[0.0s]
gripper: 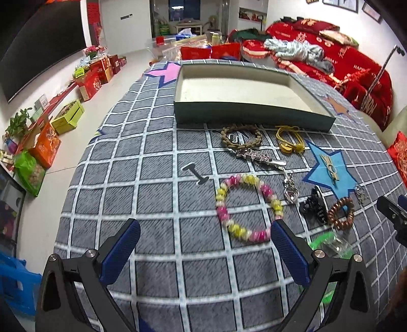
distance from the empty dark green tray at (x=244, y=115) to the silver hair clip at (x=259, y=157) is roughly 72 mm
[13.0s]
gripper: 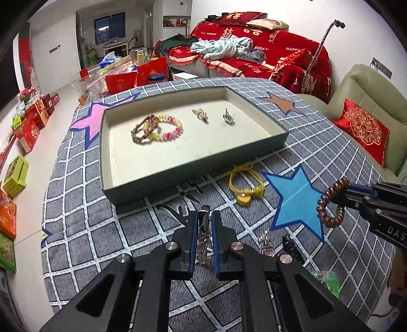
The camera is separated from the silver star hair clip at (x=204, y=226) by 124 mm.
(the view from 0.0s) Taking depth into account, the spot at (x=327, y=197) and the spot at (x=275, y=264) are 111 mm apart.
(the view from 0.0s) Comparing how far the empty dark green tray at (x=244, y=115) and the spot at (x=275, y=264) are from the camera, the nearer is the spot at (x=275, y=264).
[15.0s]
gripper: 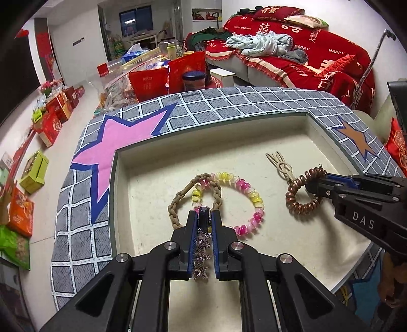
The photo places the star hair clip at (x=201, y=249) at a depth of 114 mm.
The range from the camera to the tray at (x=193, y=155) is 189 mm.
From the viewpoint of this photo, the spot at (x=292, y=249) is 120 mm away.
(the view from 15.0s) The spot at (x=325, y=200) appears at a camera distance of 147 mm.
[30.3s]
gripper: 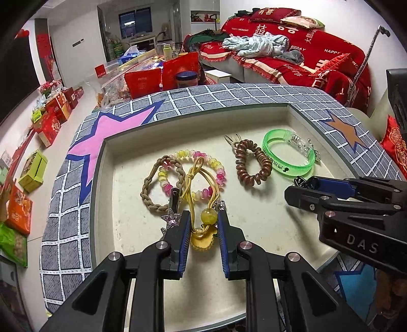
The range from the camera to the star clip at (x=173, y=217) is 125 mm.
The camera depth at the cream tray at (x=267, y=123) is 227 mm.
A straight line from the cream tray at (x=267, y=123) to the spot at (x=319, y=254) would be 199 mm long.
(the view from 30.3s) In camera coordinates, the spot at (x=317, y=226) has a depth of 128 mm.
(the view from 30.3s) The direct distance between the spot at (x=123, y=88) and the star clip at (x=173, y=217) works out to 696 mm.
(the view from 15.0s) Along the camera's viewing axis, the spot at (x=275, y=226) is 135 mm out.
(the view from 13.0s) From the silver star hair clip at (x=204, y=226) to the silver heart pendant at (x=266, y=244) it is 82 mm.
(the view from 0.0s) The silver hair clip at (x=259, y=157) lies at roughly 176 mm from the camera.
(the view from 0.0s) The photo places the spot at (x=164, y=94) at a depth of 278 mm.
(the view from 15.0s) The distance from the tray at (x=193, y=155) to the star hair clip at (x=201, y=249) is 111 mm.
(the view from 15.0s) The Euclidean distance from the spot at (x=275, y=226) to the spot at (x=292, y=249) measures 29 mm.
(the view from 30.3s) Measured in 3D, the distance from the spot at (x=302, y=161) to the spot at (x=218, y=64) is 1924 mm.
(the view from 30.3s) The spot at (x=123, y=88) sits 560 mm from the camera.
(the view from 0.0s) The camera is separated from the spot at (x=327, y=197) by 152 mm.
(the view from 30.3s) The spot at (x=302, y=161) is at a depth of 182 mm.
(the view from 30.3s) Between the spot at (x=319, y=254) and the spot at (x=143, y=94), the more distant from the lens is the spot at (x=143, y=94).
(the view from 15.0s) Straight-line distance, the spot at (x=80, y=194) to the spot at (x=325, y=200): 316 mm.
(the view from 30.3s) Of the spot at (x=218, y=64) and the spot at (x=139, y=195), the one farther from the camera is the spot at (x=218, y=64).
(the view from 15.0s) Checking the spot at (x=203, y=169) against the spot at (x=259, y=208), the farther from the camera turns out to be the spot at (x=203, y=169).
